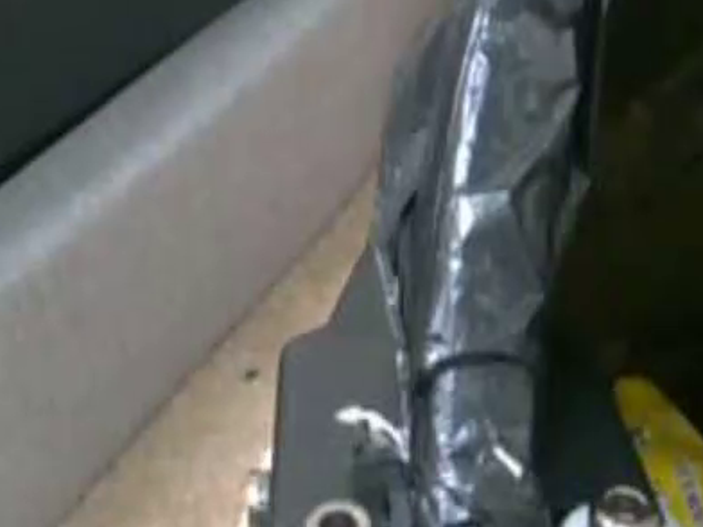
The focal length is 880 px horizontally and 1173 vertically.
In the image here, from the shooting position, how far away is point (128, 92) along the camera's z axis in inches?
19.15

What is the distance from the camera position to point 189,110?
497mm

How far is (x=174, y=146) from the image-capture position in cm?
48.8

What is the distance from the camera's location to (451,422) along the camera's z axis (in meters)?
0.097

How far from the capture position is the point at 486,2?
0.363ft

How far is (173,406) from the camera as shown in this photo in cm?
55.9

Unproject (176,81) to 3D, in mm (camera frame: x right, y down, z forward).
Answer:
(-101, -78, 502)

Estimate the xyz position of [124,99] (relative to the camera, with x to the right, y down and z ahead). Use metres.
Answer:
(-0.127, -0.068, 0.484)

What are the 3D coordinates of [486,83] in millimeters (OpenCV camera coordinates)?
(16, -16, 107)

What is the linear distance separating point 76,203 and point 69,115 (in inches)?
1.47

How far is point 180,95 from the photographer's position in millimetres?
498

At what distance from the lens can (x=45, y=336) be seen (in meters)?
0.446

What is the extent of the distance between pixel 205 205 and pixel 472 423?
1.432 feet

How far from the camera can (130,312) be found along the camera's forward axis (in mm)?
491
